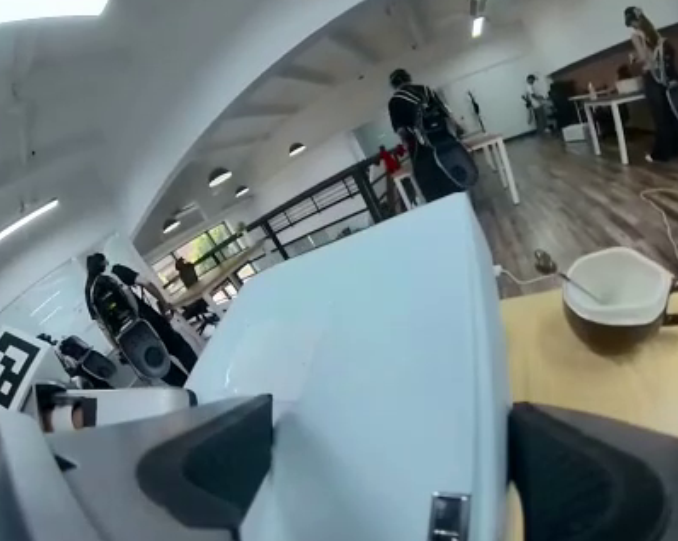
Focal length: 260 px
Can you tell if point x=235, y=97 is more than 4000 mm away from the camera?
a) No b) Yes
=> a) No
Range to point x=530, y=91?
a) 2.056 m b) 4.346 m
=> b) 4.346 m
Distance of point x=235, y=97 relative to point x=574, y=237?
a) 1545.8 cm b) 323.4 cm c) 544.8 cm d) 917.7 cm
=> b) 323.4 cm
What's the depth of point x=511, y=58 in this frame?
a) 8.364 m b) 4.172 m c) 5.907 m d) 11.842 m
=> b) 4.172 m
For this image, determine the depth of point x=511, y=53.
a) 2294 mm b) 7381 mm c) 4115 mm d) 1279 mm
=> c) 4115 mm
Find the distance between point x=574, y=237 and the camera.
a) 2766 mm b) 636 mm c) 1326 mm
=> c) 1326 mm
